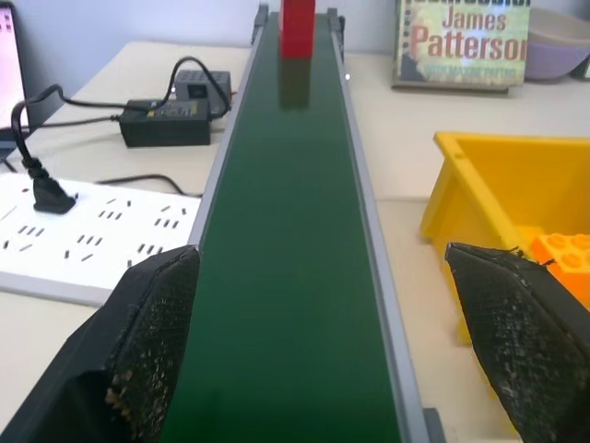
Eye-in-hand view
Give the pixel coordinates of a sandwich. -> can't see any sandwich
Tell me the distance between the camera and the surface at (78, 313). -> 220 mm
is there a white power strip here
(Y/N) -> Y
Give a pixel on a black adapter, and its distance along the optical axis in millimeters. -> (167, 123), 359 mm
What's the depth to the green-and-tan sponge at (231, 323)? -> no green-and-tan sponge visible
